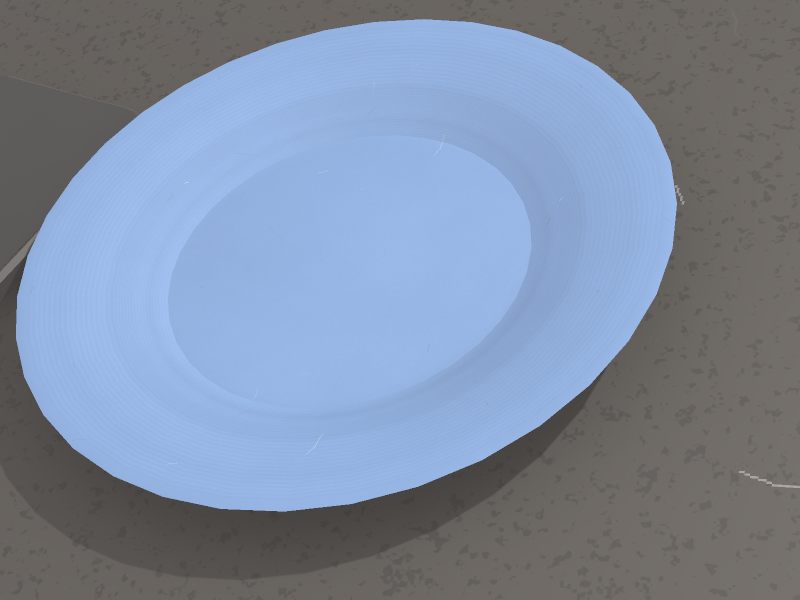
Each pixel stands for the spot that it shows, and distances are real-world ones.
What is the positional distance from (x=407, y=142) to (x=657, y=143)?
76 mm

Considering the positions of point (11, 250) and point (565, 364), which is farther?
point (11, 250)

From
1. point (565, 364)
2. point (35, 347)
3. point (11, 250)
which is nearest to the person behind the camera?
point (565, 364)

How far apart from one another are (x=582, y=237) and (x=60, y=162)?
16.6 cm

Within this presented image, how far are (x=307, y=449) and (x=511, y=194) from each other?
0.322 ft

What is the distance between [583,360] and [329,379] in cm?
6.6

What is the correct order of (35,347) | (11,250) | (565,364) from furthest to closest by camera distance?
(11,250), (35,347), (565,364)

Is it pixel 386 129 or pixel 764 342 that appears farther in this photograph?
pixel 386 129

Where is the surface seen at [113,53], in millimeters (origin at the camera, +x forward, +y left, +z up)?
(501, 95, 81)

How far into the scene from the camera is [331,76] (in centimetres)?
44.8

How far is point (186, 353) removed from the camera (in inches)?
15.54

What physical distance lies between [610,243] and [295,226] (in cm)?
9.1

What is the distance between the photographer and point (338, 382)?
37.7 centimetres

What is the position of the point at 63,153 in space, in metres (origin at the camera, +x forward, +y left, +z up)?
(0.457, 0.101, 0.044)

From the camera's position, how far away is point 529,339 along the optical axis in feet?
1.196

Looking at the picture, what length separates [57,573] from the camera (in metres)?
0.360

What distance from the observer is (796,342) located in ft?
1.180

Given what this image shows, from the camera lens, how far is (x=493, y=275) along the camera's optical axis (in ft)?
1.280

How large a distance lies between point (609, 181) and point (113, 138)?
14.8cm

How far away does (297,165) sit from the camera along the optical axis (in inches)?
17.17

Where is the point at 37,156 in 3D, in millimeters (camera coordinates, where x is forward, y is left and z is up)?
(458, 110, 43)

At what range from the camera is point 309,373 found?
38.1 centimetres

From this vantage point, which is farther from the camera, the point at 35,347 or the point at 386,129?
the point at 386,129
